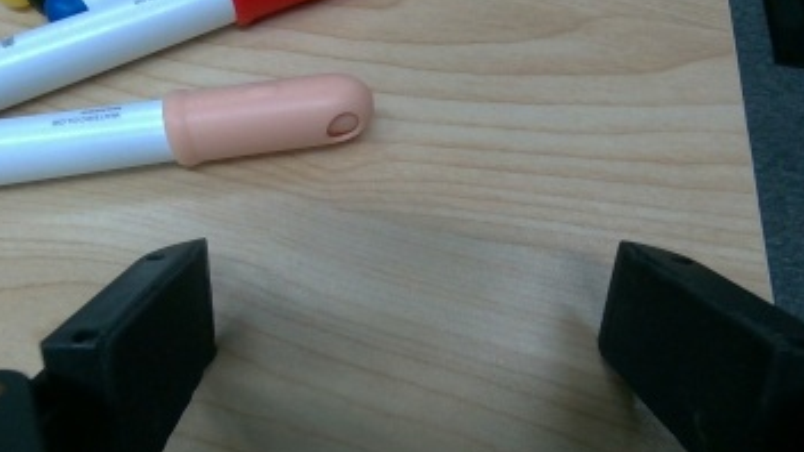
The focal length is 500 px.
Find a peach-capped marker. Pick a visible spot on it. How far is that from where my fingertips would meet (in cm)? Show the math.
Where the fingertips would meet: pixel (397, 275), depth: about 11.2 cm
Peach-capped marker: pixel (268, 115), depth: about 11.1 cm
Ahead = object depth - fingertip depth = 11.1 - 11.2 = -0.1 cm
Right of the fingertips: about -2.9 cm
Down from the fingertips: about -3.6 cm
Straight-line distance = sqrt(ahead^2 + right^2 + down^2) = sqrt((-0.1)^2 + (-2.9)^2 + (-3.6)^2) = 4.6 cm
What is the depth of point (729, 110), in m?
0.13
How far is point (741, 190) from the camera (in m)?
0.12
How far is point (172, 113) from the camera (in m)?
0.11
